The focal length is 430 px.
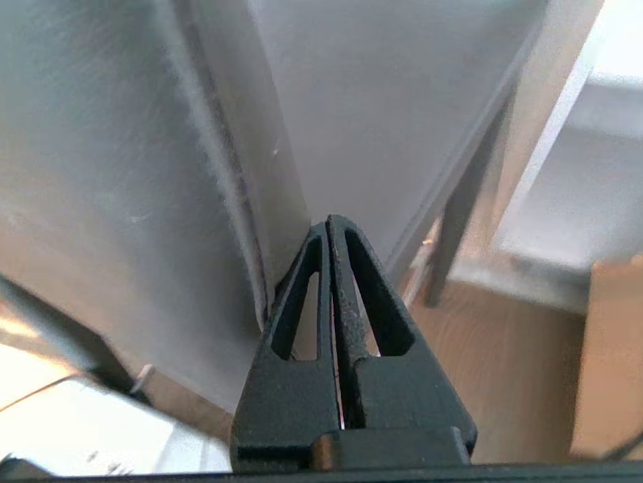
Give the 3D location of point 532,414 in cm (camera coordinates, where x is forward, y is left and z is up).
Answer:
(70.2, -33.3, -27.6)

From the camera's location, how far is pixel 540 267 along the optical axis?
2.790 ft

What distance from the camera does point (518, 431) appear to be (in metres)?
0.69

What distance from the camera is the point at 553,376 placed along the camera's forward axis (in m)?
0.73

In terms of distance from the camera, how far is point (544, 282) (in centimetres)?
82.9

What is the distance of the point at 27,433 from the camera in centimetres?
55.2

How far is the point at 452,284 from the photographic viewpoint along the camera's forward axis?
2.809 ft

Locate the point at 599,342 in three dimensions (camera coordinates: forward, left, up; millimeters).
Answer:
(705, -436, -159)

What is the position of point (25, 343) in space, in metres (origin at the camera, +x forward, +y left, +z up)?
(0.799, 0.588, -0.202)

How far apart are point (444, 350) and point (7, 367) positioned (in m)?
0.82

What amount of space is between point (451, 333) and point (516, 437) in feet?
0.62

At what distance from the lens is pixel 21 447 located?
1.765ft

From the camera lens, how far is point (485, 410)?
71.4 centimetres

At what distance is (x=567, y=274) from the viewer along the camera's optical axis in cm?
83.2

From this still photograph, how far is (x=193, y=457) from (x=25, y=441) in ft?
0.81
